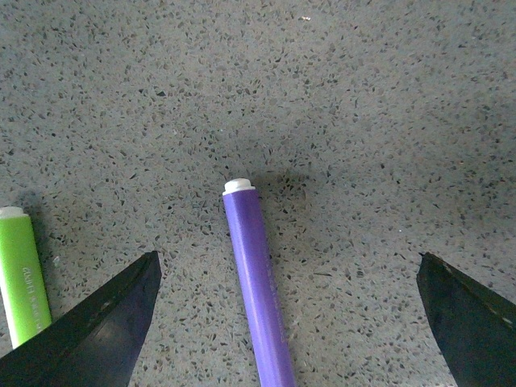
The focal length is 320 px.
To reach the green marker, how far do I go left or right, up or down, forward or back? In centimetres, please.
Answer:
Left 11.3cm / down 3.9cm / forward 2.4cm.
